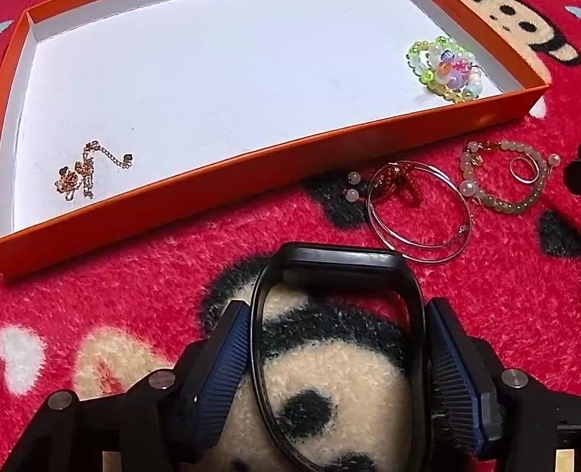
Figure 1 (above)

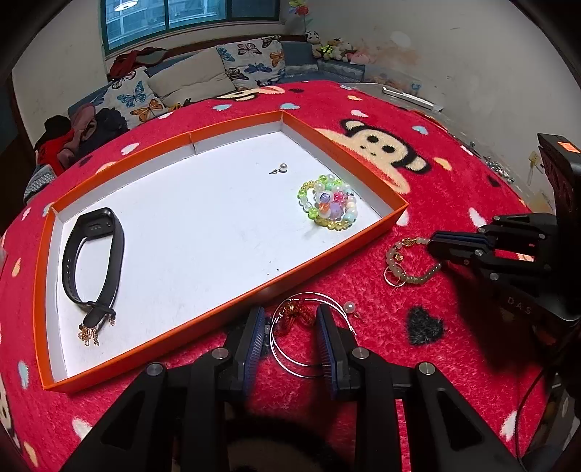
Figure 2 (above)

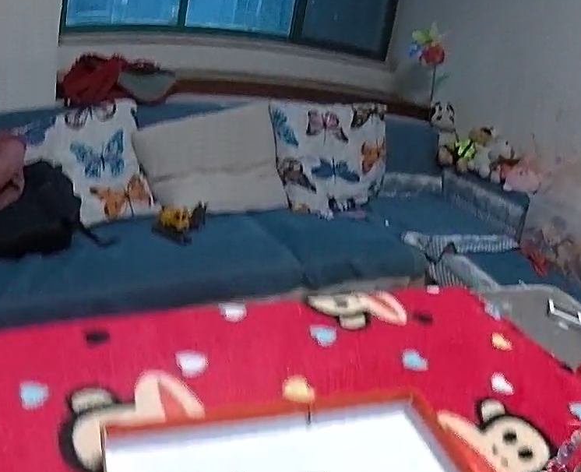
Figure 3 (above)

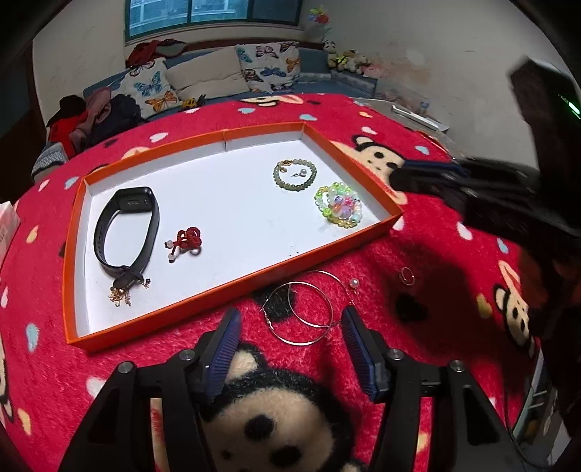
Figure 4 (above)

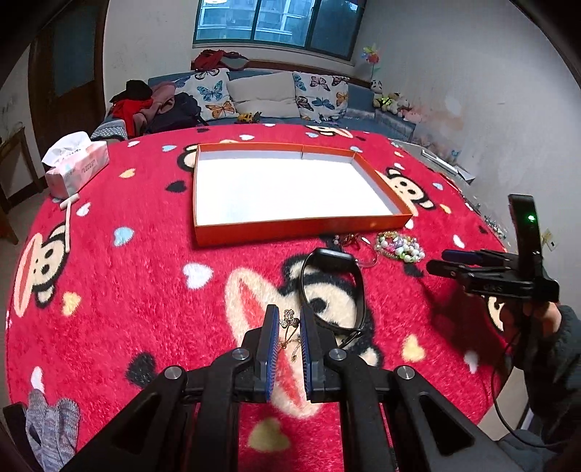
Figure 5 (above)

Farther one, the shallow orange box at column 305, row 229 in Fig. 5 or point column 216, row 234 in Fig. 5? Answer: The shallow orange box at column 305, row 229 in Fig. 5 is the farther one.
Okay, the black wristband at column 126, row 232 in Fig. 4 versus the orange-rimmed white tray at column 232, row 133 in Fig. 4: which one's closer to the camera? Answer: Should be the black wristband.
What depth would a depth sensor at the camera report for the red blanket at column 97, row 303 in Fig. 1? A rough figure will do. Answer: Roughly 13 cm.
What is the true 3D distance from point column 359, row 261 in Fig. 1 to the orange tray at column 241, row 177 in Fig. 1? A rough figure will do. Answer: roughly 5 cm
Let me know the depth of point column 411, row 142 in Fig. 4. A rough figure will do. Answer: I'd say 36 cm.
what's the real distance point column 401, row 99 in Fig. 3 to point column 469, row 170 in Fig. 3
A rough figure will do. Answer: Close to 80 cm.
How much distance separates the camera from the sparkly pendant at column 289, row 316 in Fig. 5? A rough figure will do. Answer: It's about 19 cm away.
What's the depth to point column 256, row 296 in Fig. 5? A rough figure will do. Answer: Approximately 20 cm.
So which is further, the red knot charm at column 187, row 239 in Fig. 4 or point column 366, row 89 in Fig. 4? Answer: point column 366, row 89 in Fig. 4
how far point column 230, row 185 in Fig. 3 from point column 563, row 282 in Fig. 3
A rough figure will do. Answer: I'd say 138 cm.
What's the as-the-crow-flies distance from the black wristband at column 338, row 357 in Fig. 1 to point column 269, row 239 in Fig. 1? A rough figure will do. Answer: My estimate is 5 cm.
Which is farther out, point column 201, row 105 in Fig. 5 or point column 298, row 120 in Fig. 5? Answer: point column 298, row 120 in Fig. 5
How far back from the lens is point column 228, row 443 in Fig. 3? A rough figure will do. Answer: Point column 228, row 443 in Fig. 3 sits about 37 cm away.
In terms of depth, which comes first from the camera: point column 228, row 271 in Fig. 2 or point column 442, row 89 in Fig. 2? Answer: Point column 228, row 271 in Fig. 2 is in front.
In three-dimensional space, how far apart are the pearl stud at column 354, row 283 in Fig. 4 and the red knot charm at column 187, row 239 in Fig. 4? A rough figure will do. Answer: I'd say 14 cm.
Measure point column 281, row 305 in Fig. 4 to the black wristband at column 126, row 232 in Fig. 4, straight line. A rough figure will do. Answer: About 16 cm apart.
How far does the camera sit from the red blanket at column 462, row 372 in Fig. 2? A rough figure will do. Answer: The camera is 11 cm from the red blanket at column 462, row 372 in Fig. 2.
